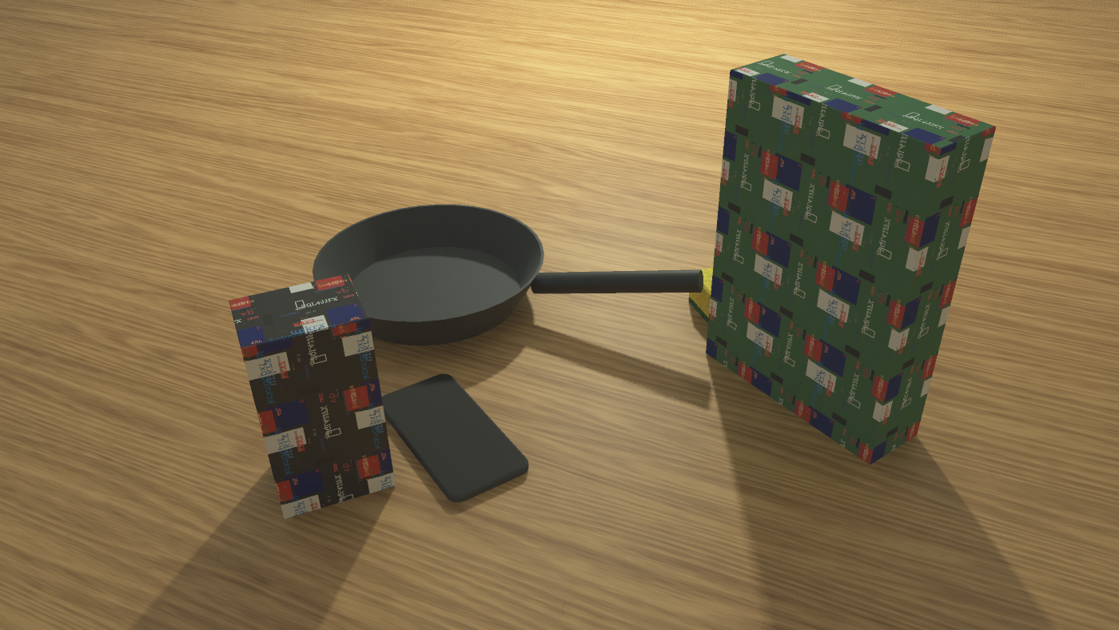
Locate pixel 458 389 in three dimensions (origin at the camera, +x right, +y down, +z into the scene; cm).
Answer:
(-9.2, 6.8, 85.7)

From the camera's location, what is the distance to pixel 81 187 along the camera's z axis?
123.9cm

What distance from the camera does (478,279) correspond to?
1023 millimetres

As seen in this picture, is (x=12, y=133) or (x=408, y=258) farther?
(x=12, y=133)

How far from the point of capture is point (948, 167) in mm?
636

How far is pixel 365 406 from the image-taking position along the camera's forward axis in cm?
71.3

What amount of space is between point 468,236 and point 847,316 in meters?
0.482

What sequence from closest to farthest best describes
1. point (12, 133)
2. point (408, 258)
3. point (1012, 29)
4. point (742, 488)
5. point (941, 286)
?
point (941, 286) < point (742, 488) < point (408, 258) < point (12, 133) < point (1012, 29)

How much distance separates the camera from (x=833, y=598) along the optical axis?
2.187 feet

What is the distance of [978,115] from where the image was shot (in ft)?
4.554

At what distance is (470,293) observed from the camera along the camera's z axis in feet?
3.283

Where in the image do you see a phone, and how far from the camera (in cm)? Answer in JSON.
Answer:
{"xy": [453, 437], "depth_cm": 80.3}

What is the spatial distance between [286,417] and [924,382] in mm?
504

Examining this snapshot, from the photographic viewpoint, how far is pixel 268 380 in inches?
26.27

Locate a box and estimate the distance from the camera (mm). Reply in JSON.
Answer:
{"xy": [316, 392], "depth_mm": 689}

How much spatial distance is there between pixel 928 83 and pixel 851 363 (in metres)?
0.920

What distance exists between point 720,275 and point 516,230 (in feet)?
0.916

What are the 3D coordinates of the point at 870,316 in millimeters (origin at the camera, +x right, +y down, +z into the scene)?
(238, 1, 720)

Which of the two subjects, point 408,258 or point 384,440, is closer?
point 384,440
